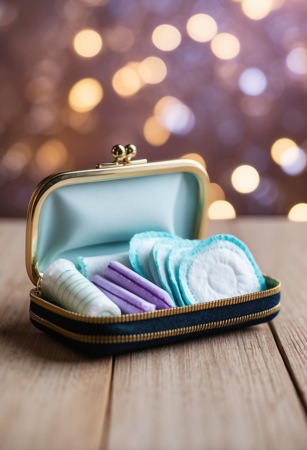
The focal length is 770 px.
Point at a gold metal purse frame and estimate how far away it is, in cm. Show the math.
Pixel: (108, 175)
Opposite edges: (27, 218), (200, 164)
Span in pixels = √((200 - 27)² + (218 - 164)²) = 181 px
Actual span ≈ 12.7 cm
Distance from the camera = focal length · actual span / span in pixels = 770 · 12.7 / 181 = 54.0 cm
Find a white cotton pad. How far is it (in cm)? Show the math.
Pixel: (219, 270)
Opposite edges: (179, 277), (256, 264)
Span in pixels = √((256 - 179)² + (277 - 264)²) = 78 px
Actual span ≈ 5.2 cm
Distance from the camera = focal length · actual span / span in pixels = 770 · 5.2 / 78 = 51.3 cm
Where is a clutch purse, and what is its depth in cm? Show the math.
Pixel: (110, 231)
Opposite edges: (38, 186), (242, 326)
Span in pixels = √((242 - 38)² + (326 - 186)²) = 247 px
Actual span ≈ 17.2 cm
Distance from the camera = focal length · actual span / span in pixels = 770 · 17.2 / 247 = 53.6 cm
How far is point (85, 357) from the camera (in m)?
0.466
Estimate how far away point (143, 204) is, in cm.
56.4
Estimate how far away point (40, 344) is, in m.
0.483
